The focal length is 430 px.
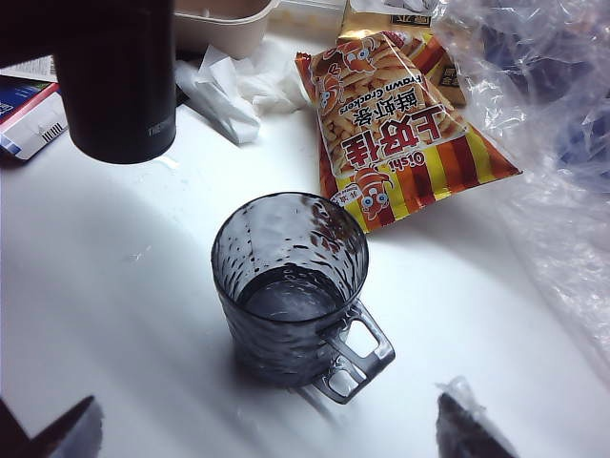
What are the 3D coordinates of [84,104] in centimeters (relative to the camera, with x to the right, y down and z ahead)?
(-11.4, -6.2, 21.9)

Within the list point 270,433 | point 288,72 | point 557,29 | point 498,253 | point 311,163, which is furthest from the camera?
point 288,72

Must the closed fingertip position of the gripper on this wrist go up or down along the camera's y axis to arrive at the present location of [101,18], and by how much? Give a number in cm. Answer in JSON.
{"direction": "up", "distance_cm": 12.8}

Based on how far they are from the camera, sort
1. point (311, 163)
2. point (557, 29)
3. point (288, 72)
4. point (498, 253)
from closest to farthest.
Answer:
point (557, 29)
point (498, 253)
point (311, 163)
point (288, 72)

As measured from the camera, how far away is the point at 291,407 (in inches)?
10.26

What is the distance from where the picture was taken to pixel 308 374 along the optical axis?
25.1cm

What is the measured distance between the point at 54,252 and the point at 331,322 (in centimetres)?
23.1

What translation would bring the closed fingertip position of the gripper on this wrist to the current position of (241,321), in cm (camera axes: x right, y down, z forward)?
(-2.3, 0.6, 10.6)

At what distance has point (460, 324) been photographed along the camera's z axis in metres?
0.298

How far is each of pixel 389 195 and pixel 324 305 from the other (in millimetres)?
96

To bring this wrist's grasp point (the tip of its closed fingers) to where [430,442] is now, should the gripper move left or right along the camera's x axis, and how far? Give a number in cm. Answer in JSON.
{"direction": "right", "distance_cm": 7.8}

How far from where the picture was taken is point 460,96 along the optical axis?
420 millimetres

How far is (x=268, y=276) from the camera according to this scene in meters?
0.288

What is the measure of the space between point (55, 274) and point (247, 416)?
170 millimetres

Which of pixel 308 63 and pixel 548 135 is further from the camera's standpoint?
pixel 308 63

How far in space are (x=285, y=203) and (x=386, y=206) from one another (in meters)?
0.115

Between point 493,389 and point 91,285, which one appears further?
point 91,285

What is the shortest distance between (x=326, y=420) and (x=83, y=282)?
19.0 cm

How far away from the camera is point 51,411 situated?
253 millimetres

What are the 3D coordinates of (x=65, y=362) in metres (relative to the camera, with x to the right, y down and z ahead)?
(-0.152, 0.083, 0.270)

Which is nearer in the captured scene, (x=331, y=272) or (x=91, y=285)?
(x=331, y=272)

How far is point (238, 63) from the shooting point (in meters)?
0.444

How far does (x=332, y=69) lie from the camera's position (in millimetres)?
358

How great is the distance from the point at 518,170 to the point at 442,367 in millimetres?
150

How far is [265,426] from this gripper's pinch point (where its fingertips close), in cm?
17.8

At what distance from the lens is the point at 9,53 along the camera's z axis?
0.174 meters

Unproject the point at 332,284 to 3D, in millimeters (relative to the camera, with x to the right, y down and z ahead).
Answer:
(14, 38, 284)
